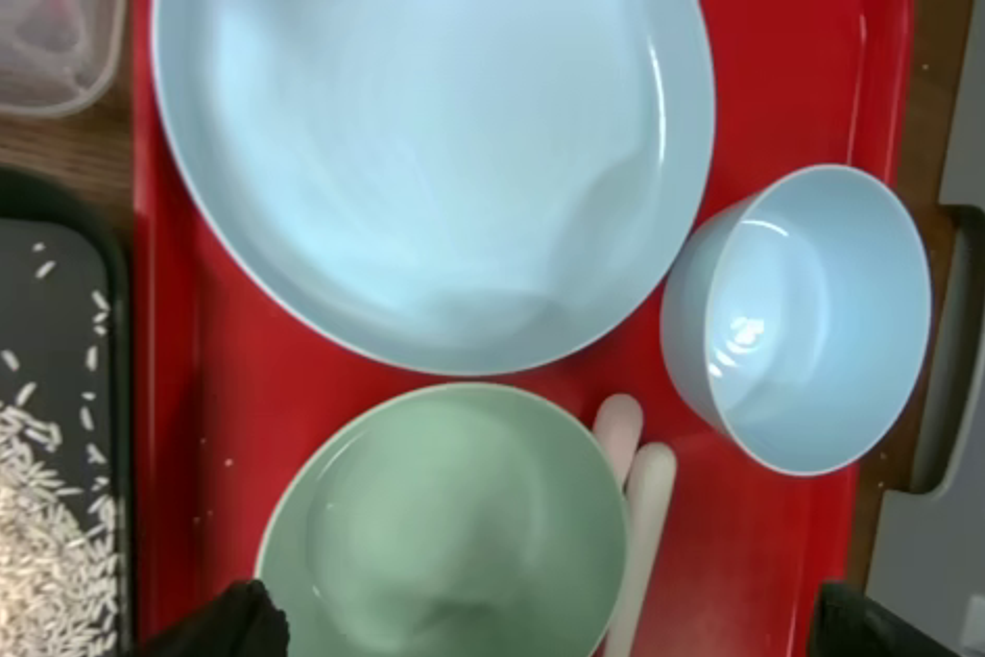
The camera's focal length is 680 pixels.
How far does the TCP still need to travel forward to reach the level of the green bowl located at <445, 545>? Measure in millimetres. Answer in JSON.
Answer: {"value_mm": 130}
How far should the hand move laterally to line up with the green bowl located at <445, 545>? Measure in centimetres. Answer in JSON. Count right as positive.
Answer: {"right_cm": -3.8}
